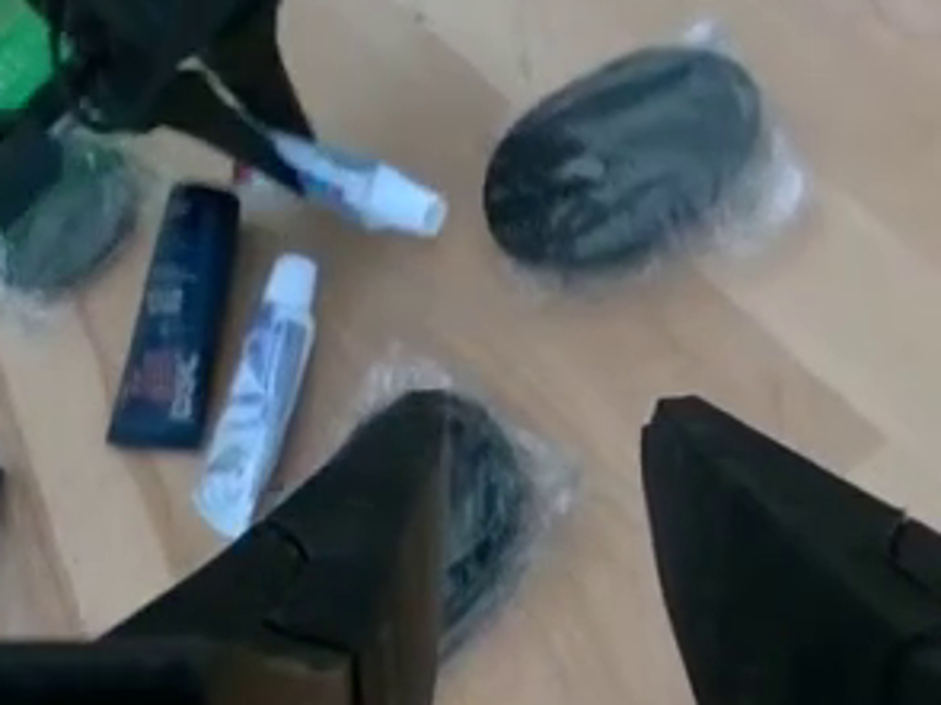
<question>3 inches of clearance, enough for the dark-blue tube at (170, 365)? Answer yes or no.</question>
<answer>Yes</answer>
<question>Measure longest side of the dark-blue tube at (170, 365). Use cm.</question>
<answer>Around 10.1 centimetres long.</answer>
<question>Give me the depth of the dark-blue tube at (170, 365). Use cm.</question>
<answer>Depth: 38.2 centimetres.</answer>
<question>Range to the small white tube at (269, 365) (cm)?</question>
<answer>I'd say 35.0 centimetres.</answer>
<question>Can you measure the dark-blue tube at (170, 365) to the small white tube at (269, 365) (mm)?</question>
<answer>Looks like 53 millimetres.</answer>
